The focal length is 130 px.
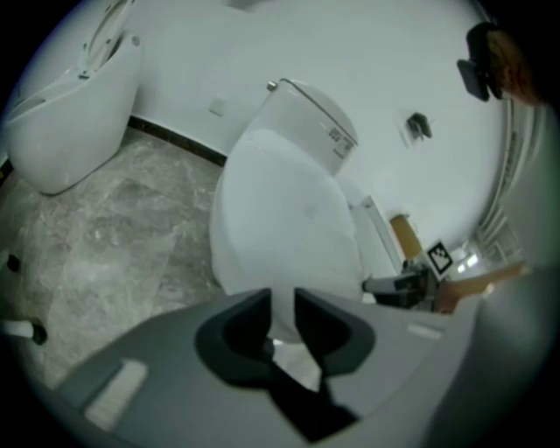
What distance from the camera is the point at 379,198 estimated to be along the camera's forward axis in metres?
0.985

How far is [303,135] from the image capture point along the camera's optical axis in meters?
0.397

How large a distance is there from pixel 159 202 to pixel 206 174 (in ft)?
1.070

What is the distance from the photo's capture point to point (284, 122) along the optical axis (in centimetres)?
35.9

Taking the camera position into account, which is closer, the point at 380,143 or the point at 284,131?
the point at 284,131

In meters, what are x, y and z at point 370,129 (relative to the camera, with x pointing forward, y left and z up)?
(0.593, -0.529, 0.567)

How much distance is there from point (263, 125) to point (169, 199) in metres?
0.516

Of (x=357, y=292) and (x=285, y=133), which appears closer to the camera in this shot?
(x=357, y=292)

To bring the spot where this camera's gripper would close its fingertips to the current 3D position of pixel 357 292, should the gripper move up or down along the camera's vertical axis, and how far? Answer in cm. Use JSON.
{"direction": "down", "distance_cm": 7.3}

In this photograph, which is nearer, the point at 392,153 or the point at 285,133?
the point at 285,133

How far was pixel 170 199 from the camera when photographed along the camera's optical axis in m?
0.497

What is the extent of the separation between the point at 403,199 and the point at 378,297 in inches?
51.29

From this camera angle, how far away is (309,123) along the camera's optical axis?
0.373 metres

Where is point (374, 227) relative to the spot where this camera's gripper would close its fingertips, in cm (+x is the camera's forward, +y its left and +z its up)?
(59.0, -54.9, 4.3)

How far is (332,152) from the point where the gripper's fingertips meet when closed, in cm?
50.7

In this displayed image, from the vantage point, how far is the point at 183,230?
476mm

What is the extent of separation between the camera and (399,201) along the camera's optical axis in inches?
39.20

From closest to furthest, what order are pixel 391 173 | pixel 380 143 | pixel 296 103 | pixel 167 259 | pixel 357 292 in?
pixel 357 292
pixel 296 103
pixel 167 259
pixel 380 143
pixel 391 173

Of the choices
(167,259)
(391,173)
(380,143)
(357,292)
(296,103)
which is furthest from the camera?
(391,173)

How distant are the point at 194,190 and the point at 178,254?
0.344 metres

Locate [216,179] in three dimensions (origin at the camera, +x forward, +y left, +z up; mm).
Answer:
(721, 387, 273)

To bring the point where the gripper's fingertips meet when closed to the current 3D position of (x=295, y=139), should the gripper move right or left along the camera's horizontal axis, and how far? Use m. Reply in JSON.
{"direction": "right", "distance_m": 0.040}

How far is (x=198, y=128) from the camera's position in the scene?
59.6cm

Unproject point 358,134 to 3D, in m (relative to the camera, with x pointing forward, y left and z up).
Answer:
(0.626, -0.456, 0.541)

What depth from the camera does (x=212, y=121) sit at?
57.8 centimetres

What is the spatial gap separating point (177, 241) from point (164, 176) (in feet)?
1.222

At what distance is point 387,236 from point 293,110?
0.745m
